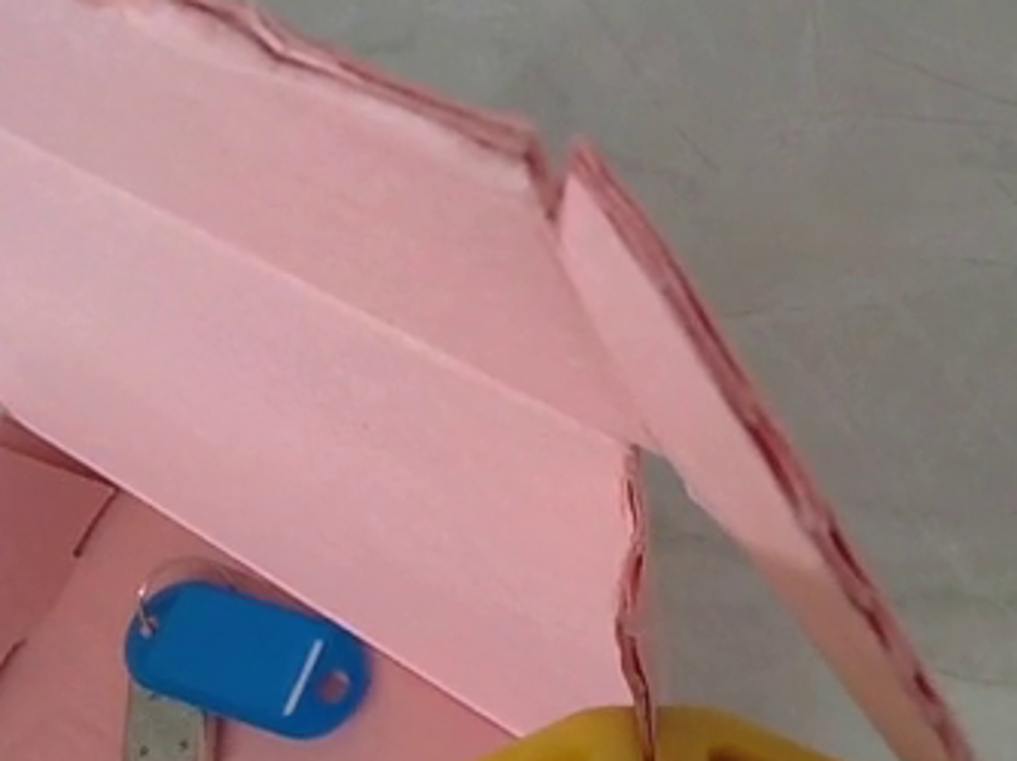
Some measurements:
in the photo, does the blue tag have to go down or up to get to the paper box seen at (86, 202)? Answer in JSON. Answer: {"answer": "up"}
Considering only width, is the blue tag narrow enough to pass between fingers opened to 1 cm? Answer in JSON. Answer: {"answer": false}
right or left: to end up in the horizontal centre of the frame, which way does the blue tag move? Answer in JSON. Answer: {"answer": "right"}
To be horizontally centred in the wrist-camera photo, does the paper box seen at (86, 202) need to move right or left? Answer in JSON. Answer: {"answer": "right"}
